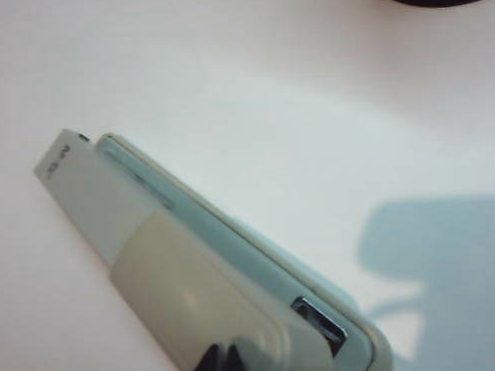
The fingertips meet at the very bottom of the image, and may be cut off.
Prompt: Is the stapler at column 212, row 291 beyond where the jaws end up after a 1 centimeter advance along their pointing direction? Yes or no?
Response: Yes.

